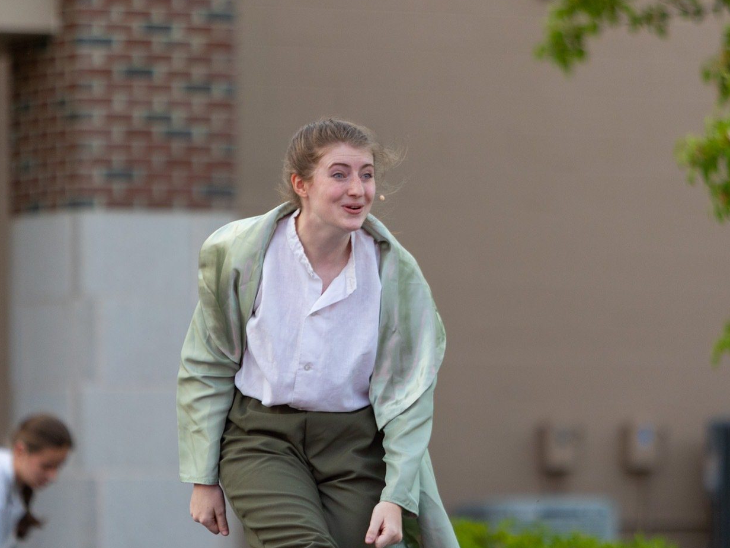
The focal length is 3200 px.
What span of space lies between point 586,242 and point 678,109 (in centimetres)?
119

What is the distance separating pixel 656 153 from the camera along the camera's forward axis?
22363 millimetres

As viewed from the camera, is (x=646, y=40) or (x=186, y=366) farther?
(x=646, y=40)

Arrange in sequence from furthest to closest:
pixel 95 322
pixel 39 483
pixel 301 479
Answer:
pixel 95 322
pixel 39 483
pixel 301 479

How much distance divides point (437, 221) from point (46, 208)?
12.7 feet

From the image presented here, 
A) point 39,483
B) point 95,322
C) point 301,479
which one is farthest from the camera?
point 95,322

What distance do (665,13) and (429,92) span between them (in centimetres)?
606

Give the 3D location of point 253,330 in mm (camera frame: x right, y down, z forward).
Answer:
(-283, 143, 8148)

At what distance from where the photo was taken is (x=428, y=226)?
2142cm

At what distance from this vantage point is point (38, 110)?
1839 cm

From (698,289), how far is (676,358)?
0.52 meters

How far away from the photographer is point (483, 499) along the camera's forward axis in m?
21.7

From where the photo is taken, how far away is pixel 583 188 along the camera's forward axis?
22.1 metres

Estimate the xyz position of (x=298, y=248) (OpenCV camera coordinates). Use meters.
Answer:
(-0.17, -0.07, 8.20)

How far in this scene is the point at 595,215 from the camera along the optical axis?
2216 cm

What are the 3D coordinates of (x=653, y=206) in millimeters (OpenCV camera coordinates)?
(2020, -471, 22407)

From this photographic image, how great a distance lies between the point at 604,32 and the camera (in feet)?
73.0

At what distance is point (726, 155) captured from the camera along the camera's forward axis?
43.2ft

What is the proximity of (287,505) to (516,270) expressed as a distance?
45.9 feet

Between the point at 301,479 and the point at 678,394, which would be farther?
the point at 678,394

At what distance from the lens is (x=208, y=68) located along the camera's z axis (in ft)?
59.4

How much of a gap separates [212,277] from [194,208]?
9896 millimetres

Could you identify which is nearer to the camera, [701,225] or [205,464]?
[205,464]
